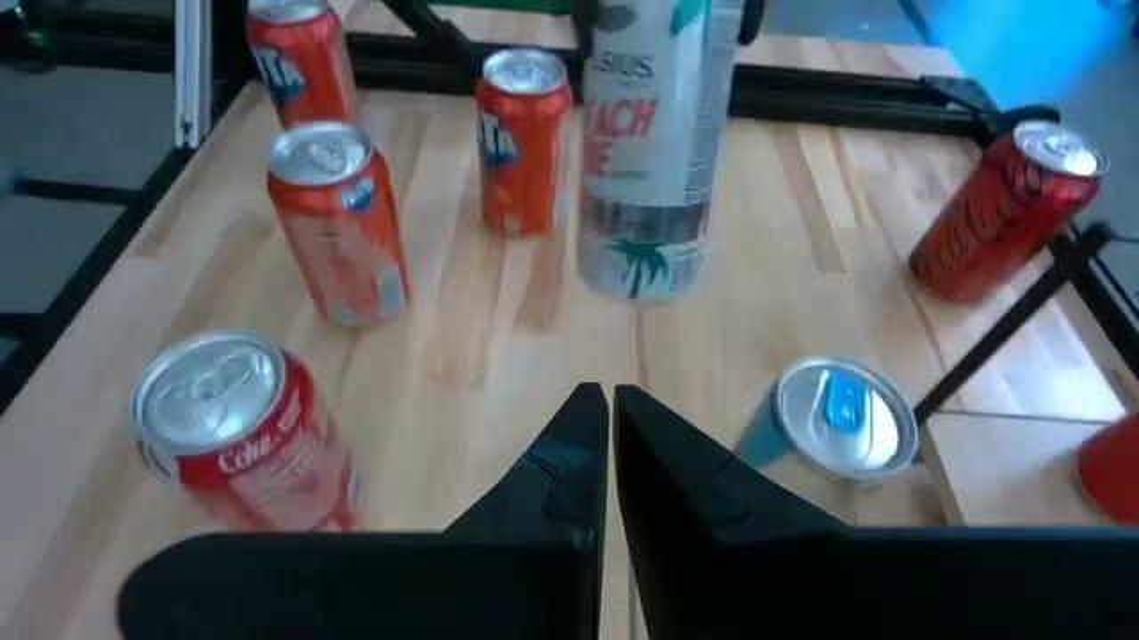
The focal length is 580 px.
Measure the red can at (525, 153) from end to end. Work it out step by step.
True size ~ 13.1 cm
Endpoints: (522, 48), (529, 235)
Size in the image = sqrt((529 - 522)**2 + (235 - 48)**2) = 187 px
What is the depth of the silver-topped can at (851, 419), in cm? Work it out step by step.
True size ~ 5.6 cm
Endpoints: (758, 407), (915, 428)
Size in the image = sqrt((915 - 758)**2 + (428 - 407)**2) = 158 px
Distance = focal length * true size / size in the image = 580 * 5.6 / 158 = 20.6 cm
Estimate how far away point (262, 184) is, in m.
0.473
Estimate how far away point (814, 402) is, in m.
0.214
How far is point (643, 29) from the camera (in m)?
0.193
